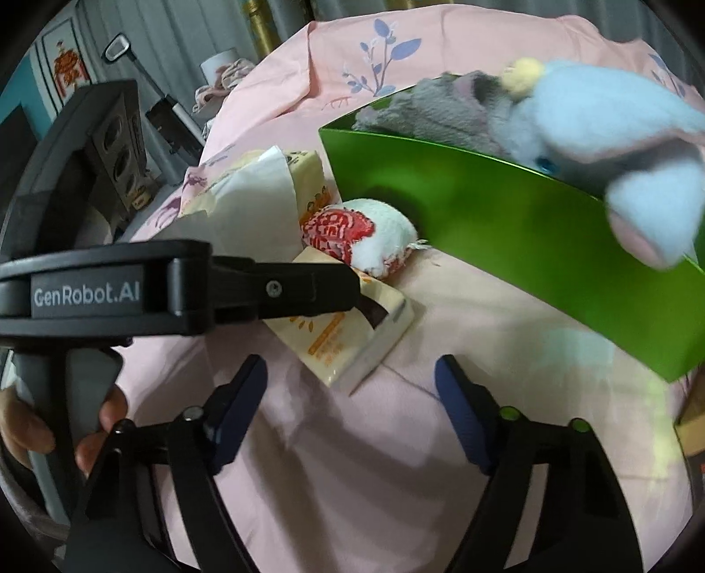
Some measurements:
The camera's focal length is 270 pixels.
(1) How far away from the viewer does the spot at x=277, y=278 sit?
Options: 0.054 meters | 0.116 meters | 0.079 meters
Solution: 0.079 meters
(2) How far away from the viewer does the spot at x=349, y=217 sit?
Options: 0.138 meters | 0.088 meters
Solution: 0.138 meters
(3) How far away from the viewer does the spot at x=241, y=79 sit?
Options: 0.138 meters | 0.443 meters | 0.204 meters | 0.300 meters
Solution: 0.443 meters
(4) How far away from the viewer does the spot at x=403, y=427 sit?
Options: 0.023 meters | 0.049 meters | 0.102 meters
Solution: 0.102 meters
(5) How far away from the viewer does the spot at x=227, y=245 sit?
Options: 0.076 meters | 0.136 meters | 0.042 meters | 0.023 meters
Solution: 0.136 meters
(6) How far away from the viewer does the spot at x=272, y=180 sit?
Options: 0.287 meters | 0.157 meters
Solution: 0.157 meters
